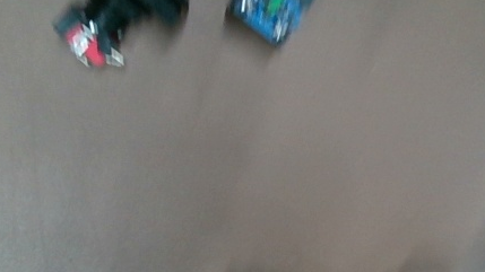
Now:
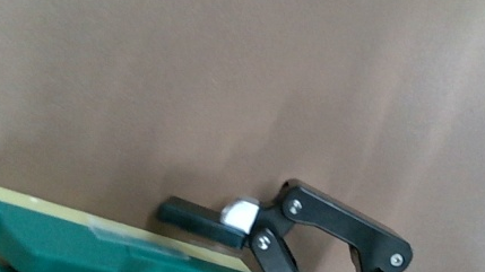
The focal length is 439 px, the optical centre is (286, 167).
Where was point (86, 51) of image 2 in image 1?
[276, 238]
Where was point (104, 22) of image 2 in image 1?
[286, 223]
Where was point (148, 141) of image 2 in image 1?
out of view
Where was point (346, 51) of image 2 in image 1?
[427, 213]
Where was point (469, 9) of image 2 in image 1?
out of view
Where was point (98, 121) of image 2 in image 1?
[279, 270]
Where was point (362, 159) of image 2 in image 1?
out of view
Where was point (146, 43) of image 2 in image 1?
[306, 229]
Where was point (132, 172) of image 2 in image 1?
out of view
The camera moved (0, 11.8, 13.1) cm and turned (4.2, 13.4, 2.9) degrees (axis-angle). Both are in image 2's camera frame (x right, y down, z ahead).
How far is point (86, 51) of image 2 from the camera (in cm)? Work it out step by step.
Match in image 1: (276, 238)
Lens distortion: small
With the camera's turn undone = (276, 238) rotated by (-4.2, -13.4, -2.9) degrees = (175, 278)
Parallax in y = 278 - 51 = 227 px
Pixels from centre = 278 - 167 = 111 px
Depth = (focal length · move down - pixels from centre · move ahead) / parallax = (439 · 11.8 - 111 · 13.1) / 227 = (5180.2 - 1454.1) / 227 = 3726.1 / 227 = 16.4 cm
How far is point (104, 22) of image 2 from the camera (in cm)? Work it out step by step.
Match in image 1: (286, 223)
Lens distortion: small
With the camera's turn undone = (286, 223) rotated by (-4.2, -13.4, -2.9) degrees = (185, 261)
Parallax in y = 261 - 22 = 239 px
Pixels from centre = 261 - 167 = 94 px
Depth = (focal length · move down - pixels from centre · move ahead) / parallax = (439 · 11.8 - 94 · 13.1) / 239 = (5180.2 - 1231.4) / 239 = 3948.8 / 239 = 16.5 cm
